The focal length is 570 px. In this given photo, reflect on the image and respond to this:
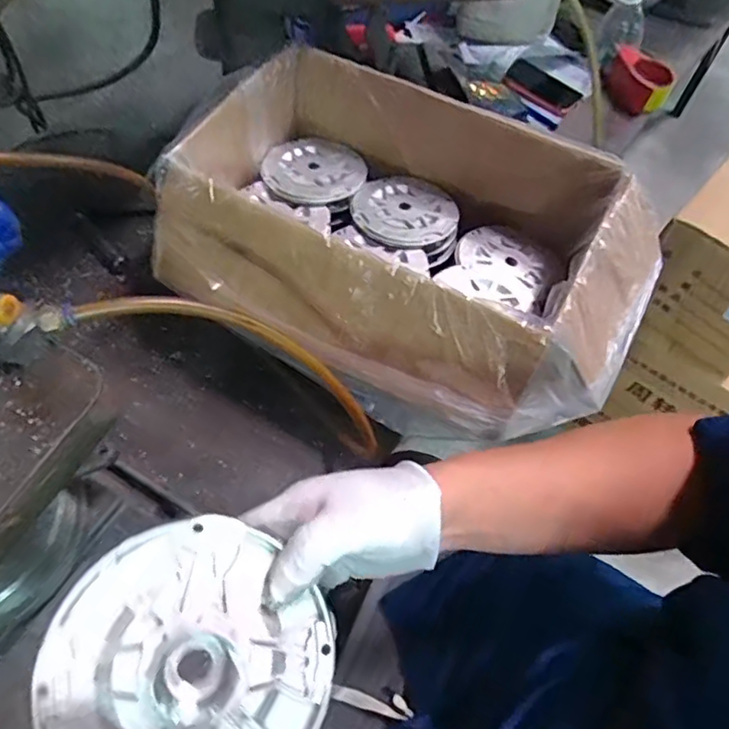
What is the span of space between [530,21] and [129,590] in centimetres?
109.2

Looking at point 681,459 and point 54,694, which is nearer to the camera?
point 54,694

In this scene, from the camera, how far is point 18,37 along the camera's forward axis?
3.369 feet

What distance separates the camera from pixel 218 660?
0.285m

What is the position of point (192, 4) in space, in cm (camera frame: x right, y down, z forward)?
(-34.2, -71.5, 112.7)

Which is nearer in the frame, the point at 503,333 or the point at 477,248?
the point at 503,333

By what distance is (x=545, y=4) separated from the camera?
37.44 inches

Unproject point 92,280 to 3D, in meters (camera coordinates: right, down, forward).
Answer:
(-0.374, -0.115, 0.780)

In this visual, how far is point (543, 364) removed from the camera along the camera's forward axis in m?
0.520

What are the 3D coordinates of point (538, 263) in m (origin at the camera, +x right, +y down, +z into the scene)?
(0.218, -0.127, 0.713)

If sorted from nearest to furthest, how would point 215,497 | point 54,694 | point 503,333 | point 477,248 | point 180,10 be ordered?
point 54,694
point 503,333
point 215,497
point 477,248
point 180,10

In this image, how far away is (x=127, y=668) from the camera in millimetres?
270

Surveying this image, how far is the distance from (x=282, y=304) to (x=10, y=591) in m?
0.354

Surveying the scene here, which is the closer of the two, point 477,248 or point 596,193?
point 596,193

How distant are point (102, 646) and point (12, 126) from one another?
110.1cm

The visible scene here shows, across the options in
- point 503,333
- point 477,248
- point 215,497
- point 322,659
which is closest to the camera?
point 322,659

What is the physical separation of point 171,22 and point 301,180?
648 mm

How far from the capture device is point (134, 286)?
774 millimetres

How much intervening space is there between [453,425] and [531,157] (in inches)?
13.26

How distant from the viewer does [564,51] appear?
1060 millimetres

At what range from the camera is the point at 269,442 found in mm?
681

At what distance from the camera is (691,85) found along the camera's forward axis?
1777 millimetres

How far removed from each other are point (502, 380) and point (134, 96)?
0.898m
